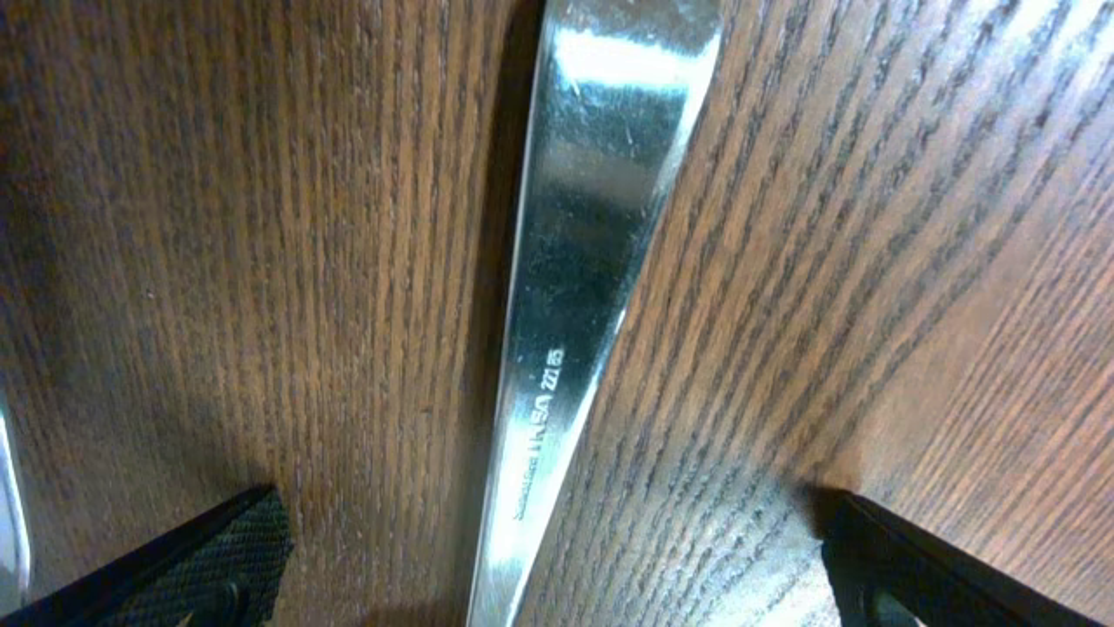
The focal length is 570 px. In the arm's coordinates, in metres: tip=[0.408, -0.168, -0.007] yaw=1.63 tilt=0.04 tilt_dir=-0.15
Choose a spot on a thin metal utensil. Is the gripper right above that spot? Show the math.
Thin metal utensil: pixel (624, 51)
Spot straight below the gripper: (550, 518)
Error right in the image ≈ 0.008 m
Error up in the image ≈ 0.072 m
Image right, in the arm's axes = (cos(yaw), sin(yaw)) = (cos(1.63), sin(1.63)) = (-0.059, 0.998)
Image up, in the arm's axes = (-sin(yaw), cos(yaw)) = (-0.998, -0.059)
Move = error right × image right + error up × image up = 0.008 × (-0.059, 0.998) + 0.072 × (-0.998, -0.059) = (-0.072, 0.004) m
Target = tip + move = (0.408, -0.168) + (-0.072, 0.004) = (0.336, -0.164) m
Length of the move = √((-0.072)² + 0.004²) = 0.072 m
Lined up (within 0.02 m)? 0.072 ≥ 0.02, so no
